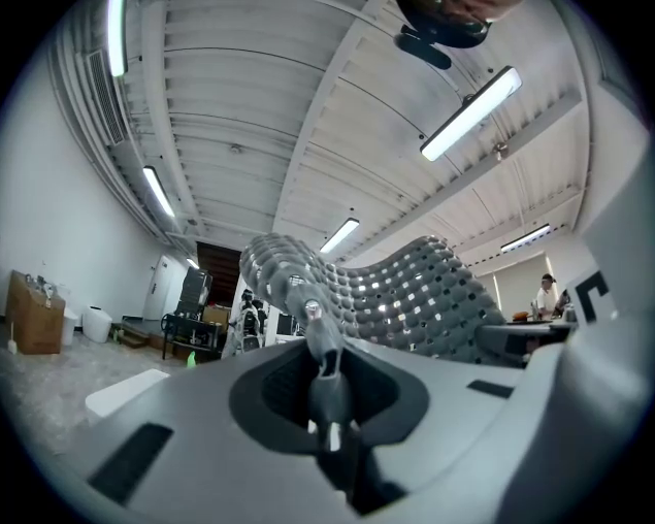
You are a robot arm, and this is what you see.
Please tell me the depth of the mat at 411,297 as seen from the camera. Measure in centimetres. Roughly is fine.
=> Approximately 21 centimeters.
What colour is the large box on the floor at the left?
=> Brown
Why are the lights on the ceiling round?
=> The ceiling lights aren't round; they are long and straight.
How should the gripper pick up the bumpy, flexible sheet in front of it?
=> Pinch it gently by an edge and lift slowly
